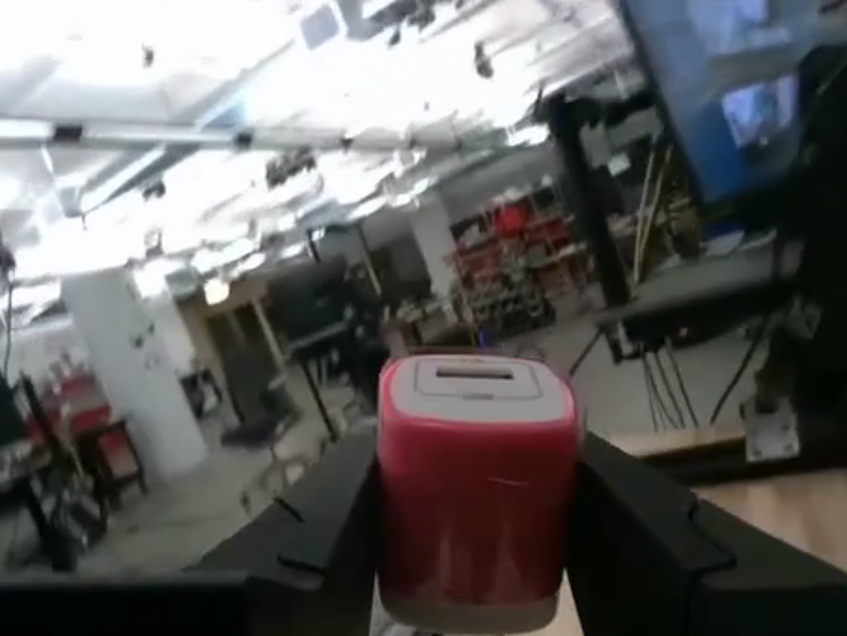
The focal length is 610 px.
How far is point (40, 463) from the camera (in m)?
2.855
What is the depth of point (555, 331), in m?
4.873
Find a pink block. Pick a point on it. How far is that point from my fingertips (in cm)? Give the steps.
Where the fingertips would meet: at (472, 447), depth: about 11.0 cm
Pink block: at (476, 487), depth: about 8.3 cm
Ahead = object depth - fingertip depth = 8.3 - 11.0 = -2.7 cm
Right of the fingertips: about -0.2 cm
Down from the fingertips: about 0.1 cm
Straight-line distance = sqrt(ahead^2 + right^2 + down^2) = sqrt((-2.7)^2 + (-0.2)^2 + 0.1^2) = 2.7 cm
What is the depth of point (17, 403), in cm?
285.9
